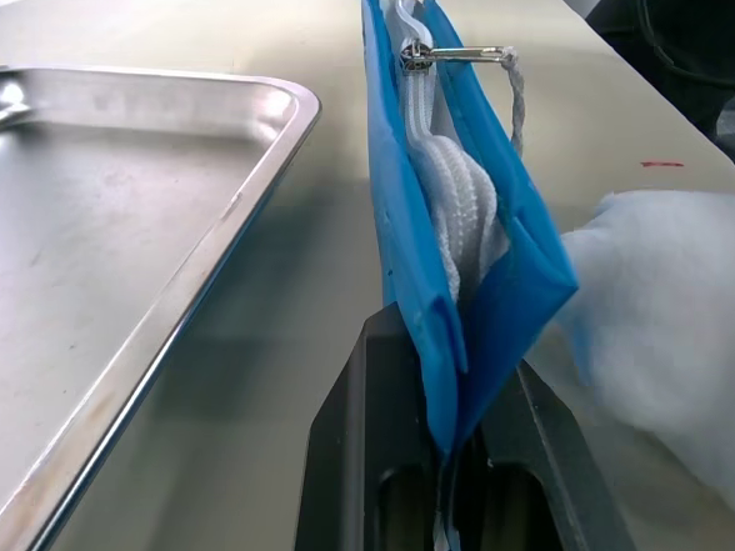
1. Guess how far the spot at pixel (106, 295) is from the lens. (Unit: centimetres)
Approximately 17.0 centimetres
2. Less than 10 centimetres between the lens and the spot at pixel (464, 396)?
Yes
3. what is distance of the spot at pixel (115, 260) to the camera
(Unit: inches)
Approximately 7.3 inches
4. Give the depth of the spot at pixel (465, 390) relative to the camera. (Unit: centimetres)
Approximately 6.4 centimetres
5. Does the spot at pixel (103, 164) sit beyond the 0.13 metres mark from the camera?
Yes
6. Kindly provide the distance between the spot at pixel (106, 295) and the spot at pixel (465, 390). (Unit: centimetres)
Approximately 14.7 centimetres
